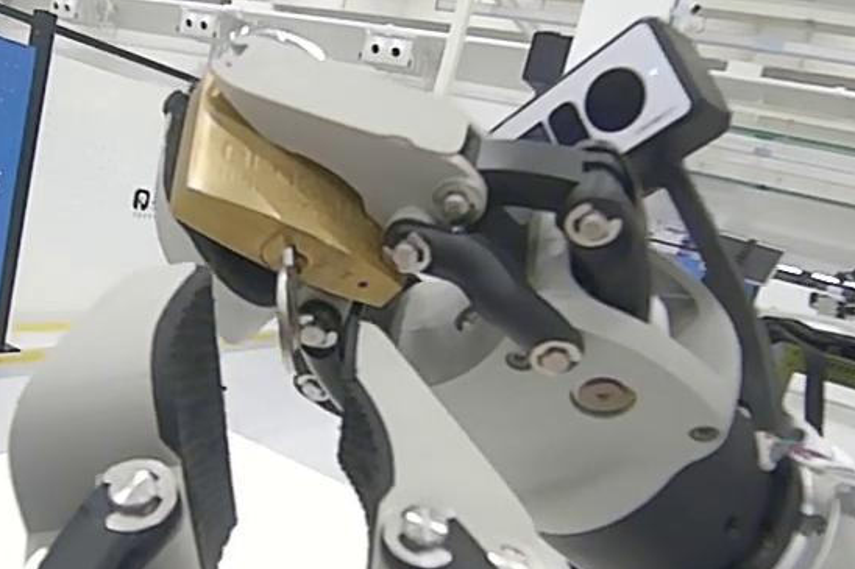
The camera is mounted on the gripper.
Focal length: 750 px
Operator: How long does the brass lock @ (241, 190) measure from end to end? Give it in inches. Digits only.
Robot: 1.9
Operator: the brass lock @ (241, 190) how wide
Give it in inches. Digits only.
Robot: 0.9
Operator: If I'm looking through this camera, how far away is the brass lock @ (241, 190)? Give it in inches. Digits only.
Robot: 4.9
